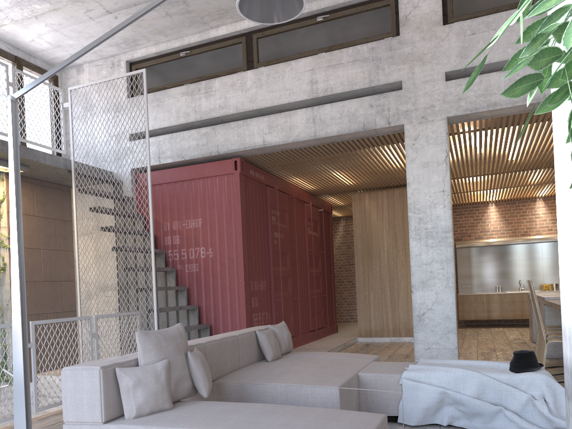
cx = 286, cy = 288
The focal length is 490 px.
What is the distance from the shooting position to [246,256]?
7.37 metres

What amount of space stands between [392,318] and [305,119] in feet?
16.3

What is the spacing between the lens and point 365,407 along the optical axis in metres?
4.36

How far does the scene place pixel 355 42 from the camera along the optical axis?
21.5 ft

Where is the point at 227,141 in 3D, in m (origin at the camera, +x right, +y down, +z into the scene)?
(-0.87, -2.17, 7.22)

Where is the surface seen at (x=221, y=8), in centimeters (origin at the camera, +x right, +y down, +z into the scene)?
(-89, -386, 675)

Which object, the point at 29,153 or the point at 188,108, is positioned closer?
the point at 29,153

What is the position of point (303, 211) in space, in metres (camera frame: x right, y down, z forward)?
(0.35, -1.56, 9.93)

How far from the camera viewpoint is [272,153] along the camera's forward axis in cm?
736

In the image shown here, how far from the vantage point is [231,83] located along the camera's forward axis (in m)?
7.17

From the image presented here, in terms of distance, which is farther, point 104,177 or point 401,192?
point 401,192

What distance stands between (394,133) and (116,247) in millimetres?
4162

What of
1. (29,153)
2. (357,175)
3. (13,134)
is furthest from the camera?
(357,175)

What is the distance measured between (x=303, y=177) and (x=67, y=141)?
13.6ft

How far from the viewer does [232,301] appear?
7363mm

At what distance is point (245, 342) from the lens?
4.88m

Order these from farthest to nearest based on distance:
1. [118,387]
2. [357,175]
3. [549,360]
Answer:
1. [357,175]
2. [549,360]
3. [118,387]

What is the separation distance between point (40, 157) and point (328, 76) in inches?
160

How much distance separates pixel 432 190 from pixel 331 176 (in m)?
3.19

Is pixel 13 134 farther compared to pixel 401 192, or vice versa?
pixel 401 192

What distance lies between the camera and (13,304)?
3588 mm

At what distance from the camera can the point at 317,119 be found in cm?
670

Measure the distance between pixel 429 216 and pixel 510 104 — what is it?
1578mm
